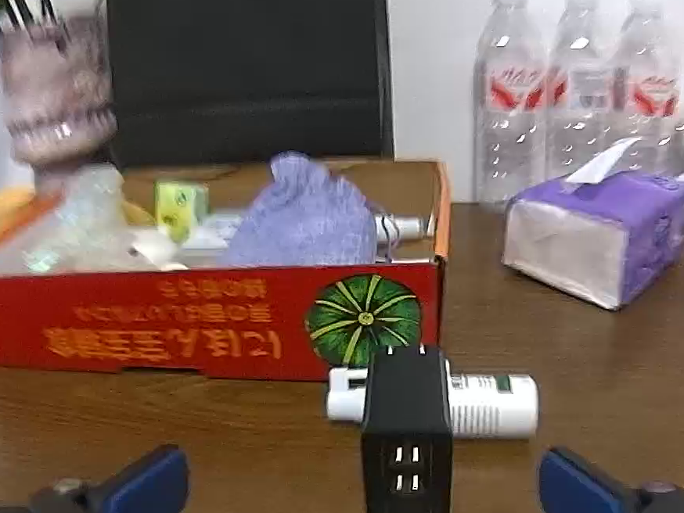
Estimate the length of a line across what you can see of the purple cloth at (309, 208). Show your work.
Real size: about 8.1 cm
Edges: (245, 210), (370, 207)
Size in the image = sqrt((370 - 245)^2 + (210 - 207)^2) = 125 px
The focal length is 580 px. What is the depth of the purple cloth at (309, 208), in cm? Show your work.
Distance from the camera = focal length * real size / size in the image = 580 * 8.1 / 125 = 37.6 cm
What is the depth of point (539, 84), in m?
0.48
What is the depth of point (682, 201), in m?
0.38
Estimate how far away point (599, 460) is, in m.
0.25
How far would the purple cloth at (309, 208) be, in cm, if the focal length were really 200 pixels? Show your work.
Distance from the camera = focal length * real size / size in the image = 200 * 8.1 / 125 = 13.0 cm
